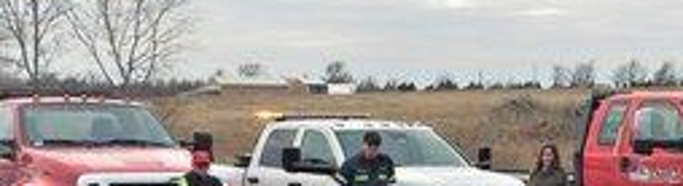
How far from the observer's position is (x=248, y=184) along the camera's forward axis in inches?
646

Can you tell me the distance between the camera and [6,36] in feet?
143

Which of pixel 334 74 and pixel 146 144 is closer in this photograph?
pixel 146 144

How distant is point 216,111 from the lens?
62.2 m

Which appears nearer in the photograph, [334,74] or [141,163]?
[141,163]

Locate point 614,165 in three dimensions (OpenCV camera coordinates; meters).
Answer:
(2.62, 0.70, 15.18)

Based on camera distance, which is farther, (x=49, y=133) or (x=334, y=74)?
(x=334, y=74)

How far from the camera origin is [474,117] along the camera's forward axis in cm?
6063

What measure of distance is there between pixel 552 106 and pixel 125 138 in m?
46.9

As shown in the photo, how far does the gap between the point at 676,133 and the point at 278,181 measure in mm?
3948

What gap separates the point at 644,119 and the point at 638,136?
0.17 m

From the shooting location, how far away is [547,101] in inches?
2514

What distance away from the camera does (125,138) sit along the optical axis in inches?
606

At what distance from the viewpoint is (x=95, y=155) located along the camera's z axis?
14495mm

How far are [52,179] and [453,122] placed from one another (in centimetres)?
4510

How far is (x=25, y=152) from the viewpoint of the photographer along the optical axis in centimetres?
1465

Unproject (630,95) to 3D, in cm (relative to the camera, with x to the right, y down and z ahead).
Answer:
(280, 2, 1530)

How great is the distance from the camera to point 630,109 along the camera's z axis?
1518cm

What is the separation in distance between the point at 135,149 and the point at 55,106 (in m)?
0.97

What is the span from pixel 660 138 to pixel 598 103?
45.4 inches

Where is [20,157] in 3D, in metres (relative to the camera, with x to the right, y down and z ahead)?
(-2.89, 0.59, 14.70)
